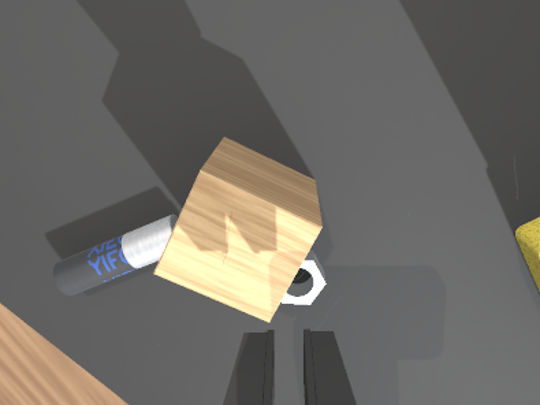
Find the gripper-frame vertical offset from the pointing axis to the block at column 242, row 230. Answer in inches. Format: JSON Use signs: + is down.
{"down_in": -0.9}

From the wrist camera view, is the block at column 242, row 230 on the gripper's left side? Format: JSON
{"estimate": true}

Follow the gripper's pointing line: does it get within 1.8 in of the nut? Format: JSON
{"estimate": true}

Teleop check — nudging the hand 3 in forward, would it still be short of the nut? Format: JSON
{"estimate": false}

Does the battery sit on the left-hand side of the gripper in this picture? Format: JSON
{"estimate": true}

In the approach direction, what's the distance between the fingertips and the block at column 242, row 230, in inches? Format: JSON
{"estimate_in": 1.0}

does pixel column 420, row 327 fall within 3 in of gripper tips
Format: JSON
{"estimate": false}

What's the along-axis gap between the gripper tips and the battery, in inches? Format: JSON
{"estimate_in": 2.3}

